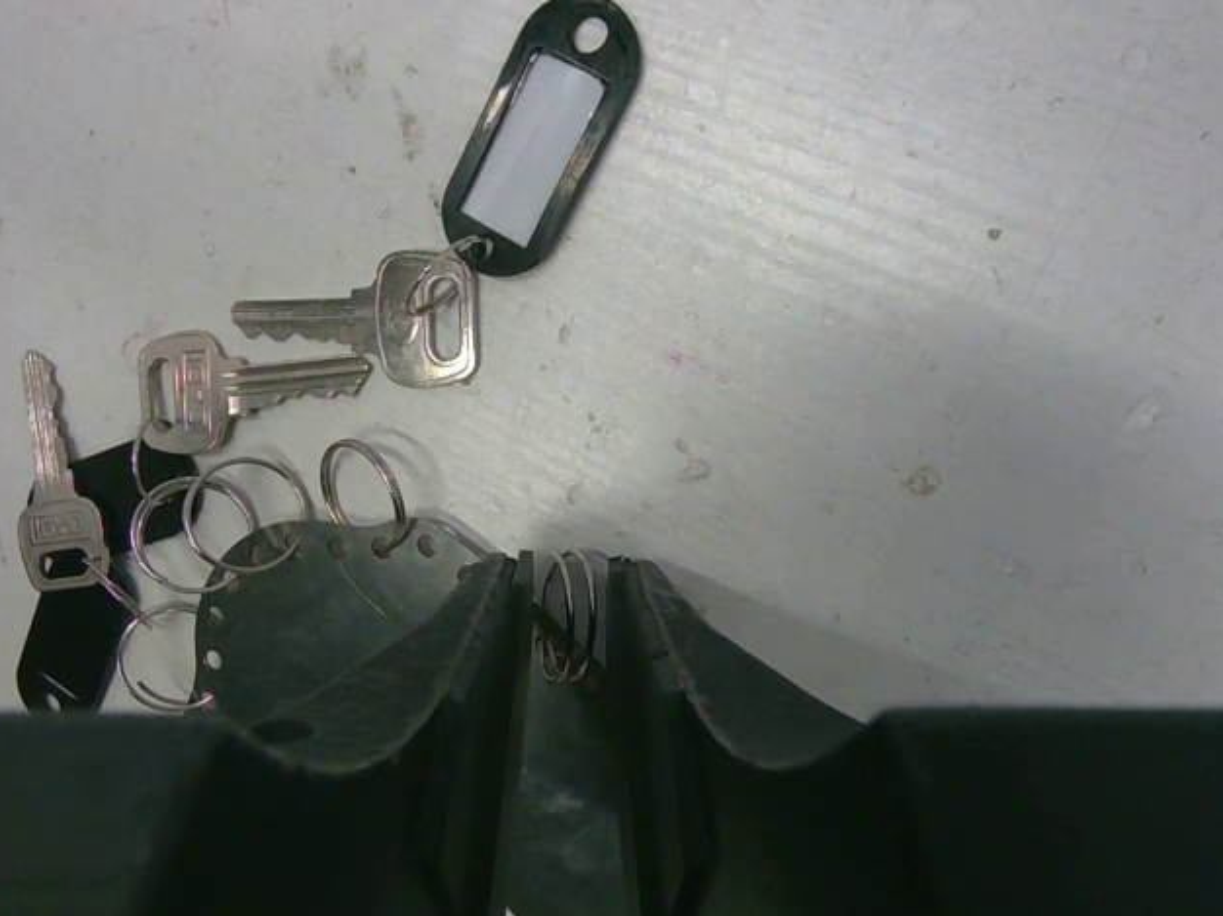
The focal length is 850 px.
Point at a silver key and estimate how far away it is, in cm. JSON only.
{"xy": [63, 528], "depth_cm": 18.6}
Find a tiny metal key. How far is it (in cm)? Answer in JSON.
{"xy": [225, 389], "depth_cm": 17.0}
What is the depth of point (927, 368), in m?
0.132
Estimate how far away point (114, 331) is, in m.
0.178
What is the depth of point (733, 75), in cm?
13.5
